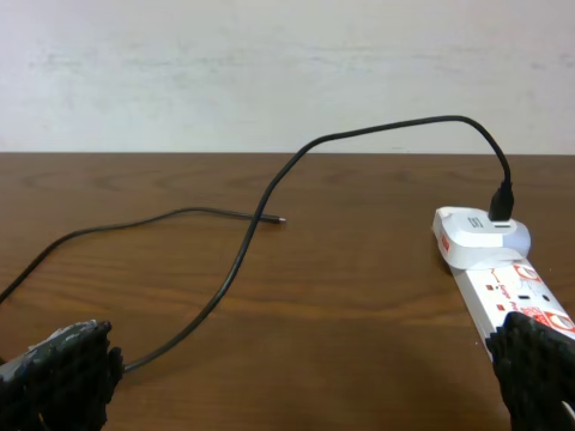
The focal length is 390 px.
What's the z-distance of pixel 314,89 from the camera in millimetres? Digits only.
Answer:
561
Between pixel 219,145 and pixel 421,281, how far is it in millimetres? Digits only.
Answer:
392
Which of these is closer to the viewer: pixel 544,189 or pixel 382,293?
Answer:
pixel 382,293
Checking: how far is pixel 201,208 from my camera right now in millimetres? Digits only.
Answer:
472
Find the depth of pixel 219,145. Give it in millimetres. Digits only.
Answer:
618
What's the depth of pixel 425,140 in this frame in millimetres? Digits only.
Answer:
588
